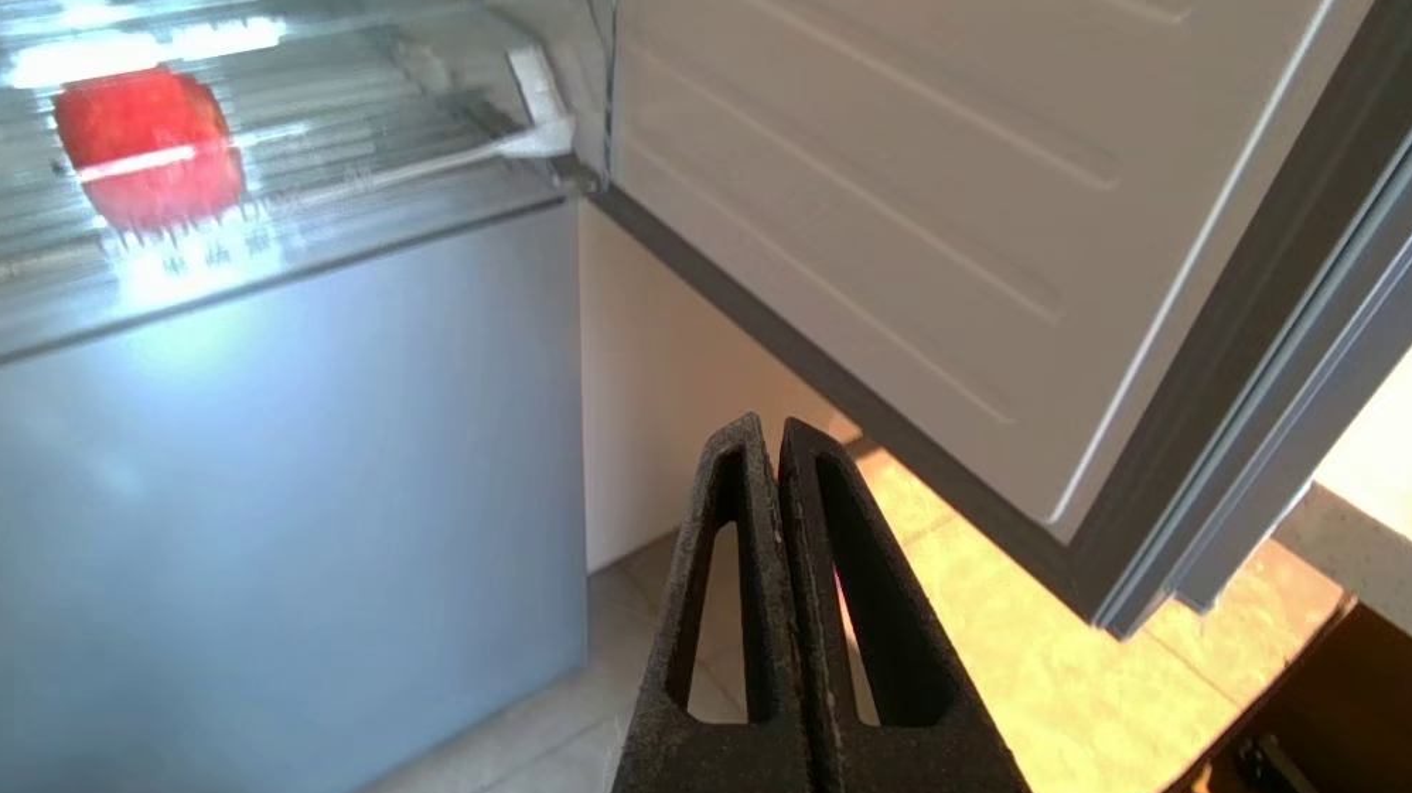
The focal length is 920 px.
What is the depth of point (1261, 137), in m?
0.28
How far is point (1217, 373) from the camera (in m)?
0.33
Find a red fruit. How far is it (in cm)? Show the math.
Location: (149, 136)
Opposite edges: (76, 172), (225, 122)
Span in the image = √((225 − 76)² + (172 − 122)²) = 157 px
True span ≈ 7.1 cm
Depth = focal length × true span / span in the image = 920 × 7.1 / 157 = 41.6 cm
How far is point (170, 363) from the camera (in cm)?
64.7
